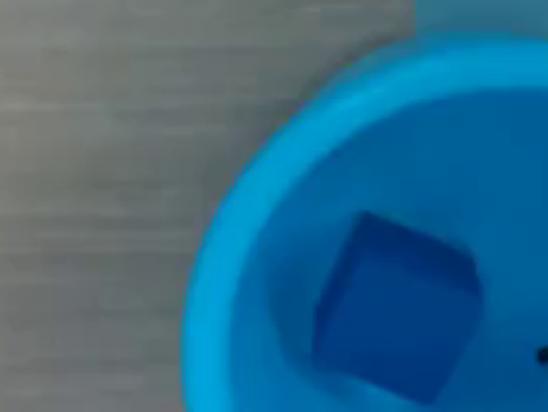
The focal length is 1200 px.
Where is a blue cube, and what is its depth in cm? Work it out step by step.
Position in the image: (396, 309)
Endpoints: (330, 283), (470, 336)
Span in the image = √((470 − 330)² + (336 − 283)²) = 150 px
True span ≈ 2.9 cm
Depth = focal length × true span / span in the image = 1200 × 2.9 / 150 = 23.2 cm
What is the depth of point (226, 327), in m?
0.185
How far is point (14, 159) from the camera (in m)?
0.256
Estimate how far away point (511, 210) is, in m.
0.251
